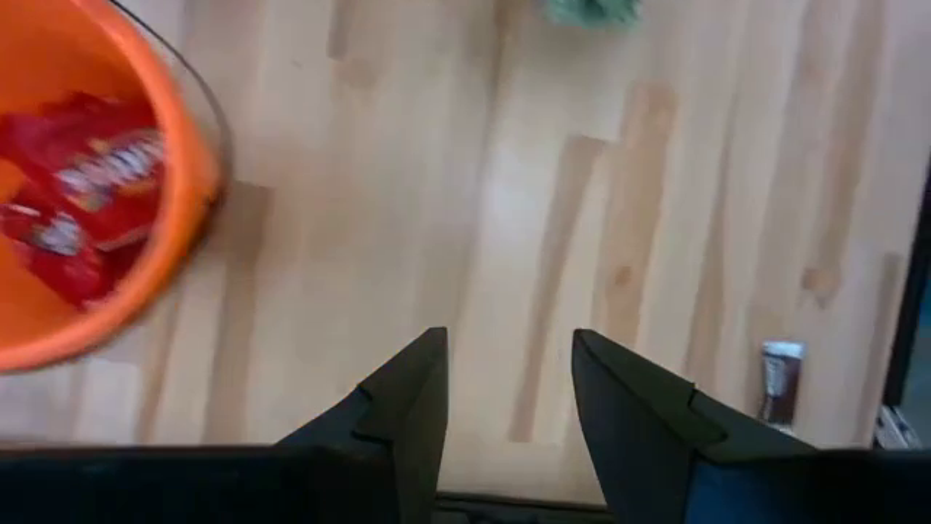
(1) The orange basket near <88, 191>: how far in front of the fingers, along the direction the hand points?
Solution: 5.8 inches
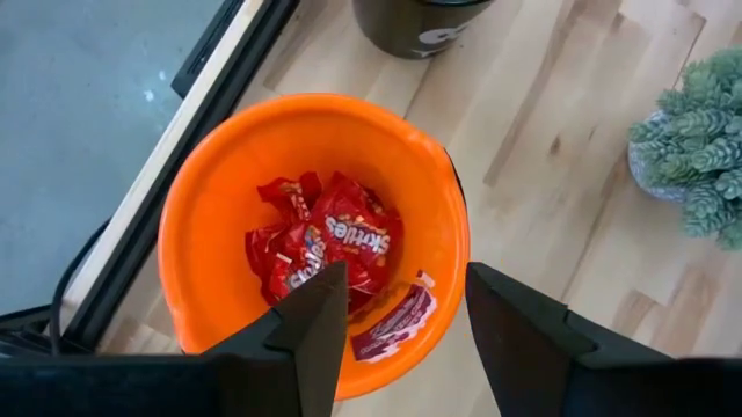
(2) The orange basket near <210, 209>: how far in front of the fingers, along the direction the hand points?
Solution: 4.5 inches
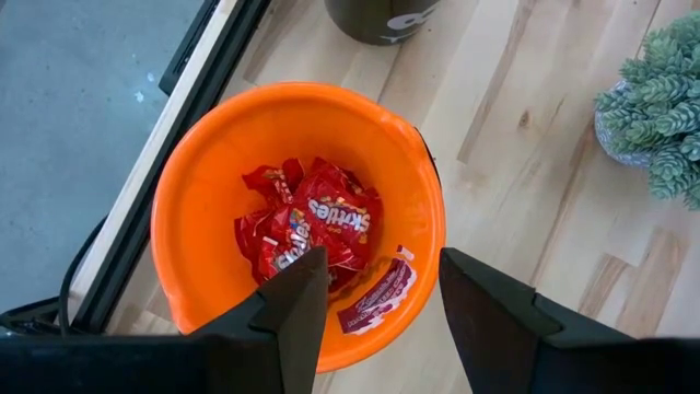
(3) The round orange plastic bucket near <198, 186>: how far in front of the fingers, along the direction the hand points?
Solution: 4.4 inches
